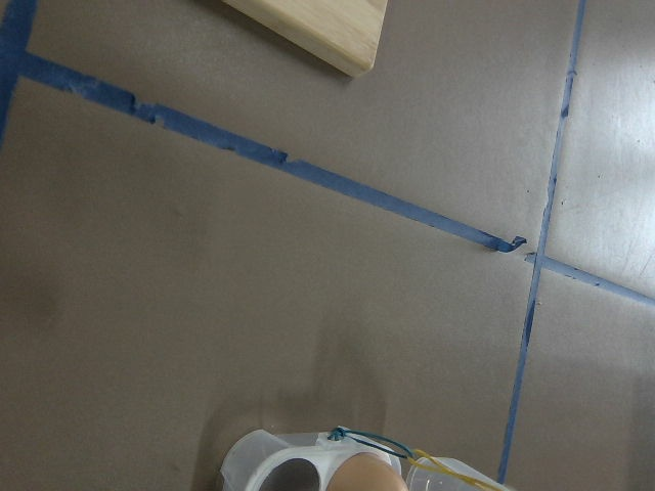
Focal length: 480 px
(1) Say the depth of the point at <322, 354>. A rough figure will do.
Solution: Around 286 millimetres.
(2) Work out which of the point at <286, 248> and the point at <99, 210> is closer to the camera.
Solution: Pretty sure it's the point at <99, 210>.
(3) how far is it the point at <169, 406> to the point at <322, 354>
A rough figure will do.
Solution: The distance is about 93 millimetres.
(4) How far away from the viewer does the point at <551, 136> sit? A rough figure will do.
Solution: It's about 422 millimetres away.
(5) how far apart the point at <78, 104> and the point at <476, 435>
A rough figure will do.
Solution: About 356 millimetres, straight-line.
